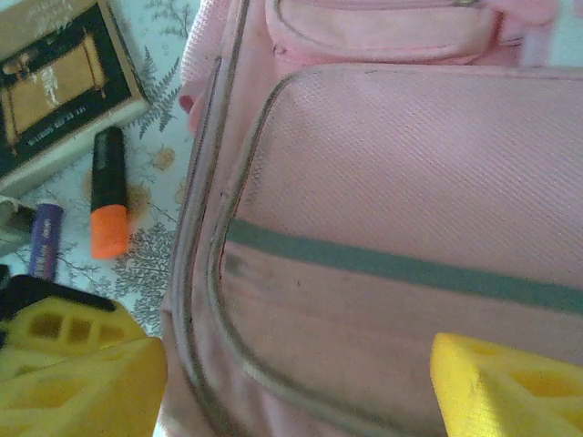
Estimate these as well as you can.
### Looking at this photo, is the orange-tipped marker located at column 109, row 205 or point column 294, row 307 farther from where the picture was taken?
The orange-tipped marker located at column 109, row 205

### What's the distance between the orange-tipped marker located at column 109, row 205 and point column 294, row 307 in millimetres? A rough figure will do.
177 millimetres

### distance from point column 178, row 399 to point column 423, row 390 in millimetres? A rough figure will do.
87 millimetres

### What's the camera depth reading for point column 514, row 411 in millimetres? A rough figure will do.
60 millimetres

### Find how much deeper point column 333, row 103 is than point column 178, row 399 in this image. Answer in millimetres. A rough figure will do.
29 millimetres

### Camera distance of point column 423, row 390 in millimetres? A rough figure will do.
118 millimetres

### Camera-to-point column 559, row 89 range in millimetres? A rough figure will do.
134 millimetres

